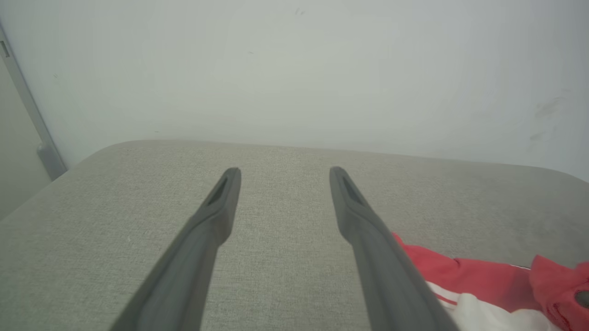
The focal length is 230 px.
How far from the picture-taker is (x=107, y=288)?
204mm

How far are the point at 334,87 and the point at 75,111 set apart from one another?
72.9 centimetres

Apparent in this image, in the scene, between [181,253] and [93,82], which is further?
[93,82]

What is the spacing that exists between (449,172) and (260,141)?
0.46 meters

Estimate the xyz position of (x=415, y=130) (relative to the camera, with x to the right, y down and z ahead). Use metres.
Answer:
(0.351, -0.079, 0.637)

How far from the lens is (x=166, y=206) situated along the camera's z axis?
29.9 cm

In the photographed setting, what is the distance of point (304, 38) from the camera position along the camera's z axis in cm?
52.0

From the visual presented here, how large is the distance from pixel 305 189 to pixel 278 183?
0.04 metres

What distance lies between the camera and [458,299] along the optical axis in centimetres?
21.0

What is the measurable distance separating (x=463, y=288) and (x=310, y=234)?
169 mm

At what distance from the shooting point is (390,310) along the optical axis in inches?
2.14

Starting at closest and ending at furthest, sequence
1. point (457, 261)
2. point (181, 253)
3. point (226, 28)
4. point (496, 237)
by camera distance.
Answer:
1. point (181, 253)
2. point (457, 261)
3. point (496, 237)
4. point (226, 28)

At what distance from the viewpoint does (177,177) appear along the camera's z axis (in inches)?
14.03

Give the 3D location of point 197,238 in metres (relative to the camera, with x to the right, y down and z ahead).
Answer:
(-0.029, 0.024, 0.067)

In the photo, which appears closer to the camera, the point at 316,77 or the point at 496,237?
the point at 496,237

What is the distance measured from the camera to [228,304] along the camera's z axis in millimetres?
203

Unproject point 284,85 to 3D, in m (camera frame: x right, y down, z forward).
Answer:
(-0.021, -0.185, 0.575)

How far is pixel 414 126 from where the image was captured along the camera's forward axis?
63.1 cm

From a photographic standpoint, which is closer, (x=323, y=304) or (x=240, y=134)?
(x=323, y=304)

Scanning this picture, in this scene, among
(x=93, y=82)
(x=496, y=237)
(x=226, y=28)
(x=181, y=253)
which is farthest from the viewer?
(x=93, y=82)

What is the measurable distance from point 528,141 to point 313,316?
852 mm

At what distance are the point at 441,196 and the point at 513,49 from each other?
482 millimetres

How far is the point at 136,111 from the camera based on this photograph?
0.62 meters
